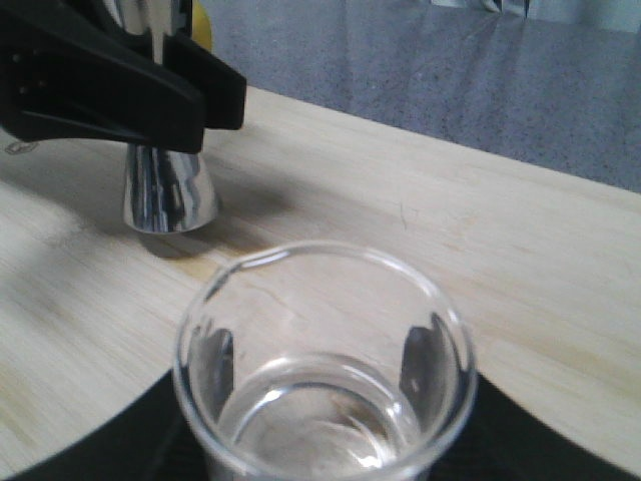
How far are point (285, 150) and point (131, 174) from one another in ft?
0.33

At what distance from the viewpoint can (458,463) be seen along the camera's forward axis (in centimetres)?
8.1

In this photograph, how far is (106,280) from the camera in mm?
197

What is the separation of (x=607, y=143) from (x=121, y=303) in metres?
0.29

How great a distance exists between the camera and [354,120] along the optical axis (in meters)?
0.30

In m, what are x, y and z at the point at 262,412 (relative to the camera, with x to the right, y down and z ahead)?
(-0.014, 0.043, 0.116)

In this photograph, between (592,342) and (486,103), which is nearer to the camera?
(592,342)

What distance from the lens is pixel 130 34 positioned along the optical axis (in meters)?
0.17

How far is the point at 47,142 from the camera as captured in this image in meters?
0.28

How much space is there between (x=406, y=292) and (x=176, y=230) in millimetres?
111

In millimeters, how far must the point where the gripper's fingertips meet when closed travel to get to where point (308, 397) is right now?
11

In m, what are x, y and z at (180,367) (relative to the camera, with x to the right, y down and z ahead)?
(-0.027, 0.026, 0.093)

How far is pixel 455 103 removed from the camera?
360mm

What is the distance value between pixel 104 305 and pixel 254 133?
140 millimetres

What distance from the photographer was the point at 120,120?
17.1 cm

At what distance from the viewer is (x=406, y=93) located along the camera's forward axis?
0.38 m

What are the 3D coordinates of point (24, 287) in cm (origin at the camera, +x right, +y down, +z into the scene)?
(-11.7, 2.2, 19.4)

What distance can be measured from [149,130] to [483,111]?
25.4 centimetres

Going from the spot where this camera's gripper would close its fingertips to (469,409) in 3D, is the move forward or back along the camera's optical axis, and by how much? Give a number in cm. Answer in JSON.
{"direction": "back", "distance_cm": 3.7}

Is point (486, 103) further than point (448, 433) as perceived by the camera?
Yes

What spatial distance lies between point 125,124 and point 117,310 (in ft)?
0.22

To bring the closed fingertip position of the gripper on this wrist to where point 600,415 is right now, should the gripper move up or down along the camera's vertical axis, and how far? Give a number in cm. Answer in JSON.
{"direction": "down", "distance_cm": 2.2}

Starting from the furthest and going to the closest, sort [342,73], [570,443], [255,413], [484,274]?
[342,73] → [484,274] → [255,413] → [570,443]

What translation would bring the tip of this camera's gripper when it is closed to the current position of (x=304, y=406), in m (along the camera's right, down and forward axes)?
(-0.005, 0.011, 0.003)

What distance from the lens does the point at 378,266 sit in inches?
4.95

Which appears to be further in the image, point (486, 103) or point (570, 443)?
point (486, 103)

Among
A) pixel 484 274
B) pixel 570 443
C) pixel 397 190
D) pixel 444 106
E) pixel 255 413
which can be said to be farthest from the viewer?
pixel 444 106
